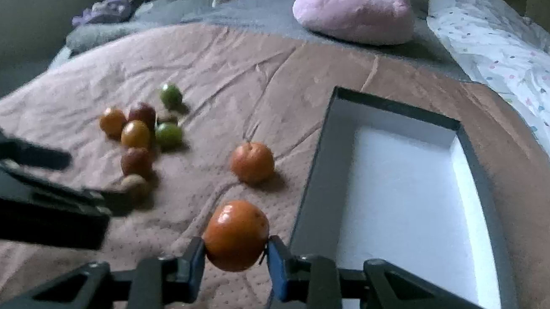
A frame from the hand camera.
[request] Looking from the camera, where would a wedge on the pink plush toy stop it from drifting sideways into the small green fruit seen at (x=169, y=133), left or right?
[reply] Left
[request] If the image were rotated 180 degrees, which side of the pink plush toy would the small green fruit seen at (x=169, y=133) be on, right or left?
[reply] Right
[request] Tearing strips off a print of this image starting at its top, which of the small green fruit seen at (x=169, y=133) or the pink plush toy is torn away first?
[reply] The pink plush toy
